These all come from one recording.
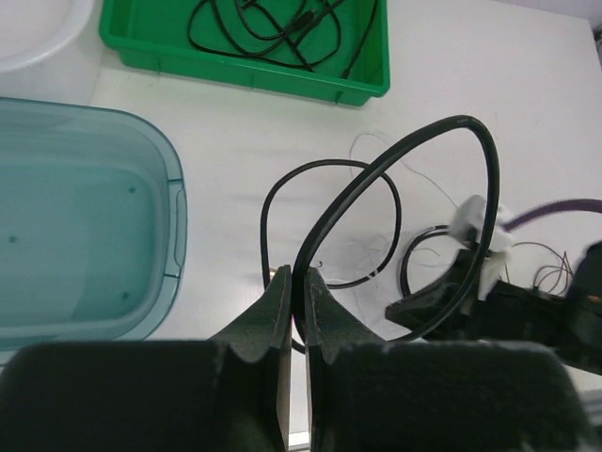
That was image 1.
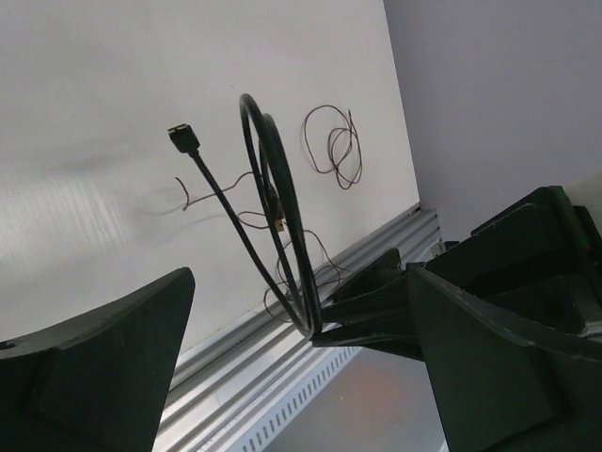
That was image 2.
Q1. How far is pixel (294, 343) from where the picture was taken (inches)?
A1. Around 19.6 in

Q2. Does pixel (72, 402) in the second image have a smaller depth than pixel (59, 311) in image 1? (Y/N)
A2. Y

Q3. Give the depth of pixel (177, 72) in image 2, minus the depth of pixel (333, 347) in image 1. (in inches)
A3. 12.2 in

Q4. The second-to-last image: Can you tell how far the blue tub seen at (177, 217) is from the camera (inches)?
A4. Around 15.0 in

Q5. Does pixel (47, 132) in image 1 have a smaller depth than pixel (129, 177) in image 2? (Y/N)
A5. N

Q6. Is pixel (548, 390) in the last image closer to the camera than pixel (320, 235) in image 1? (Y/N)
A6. Y

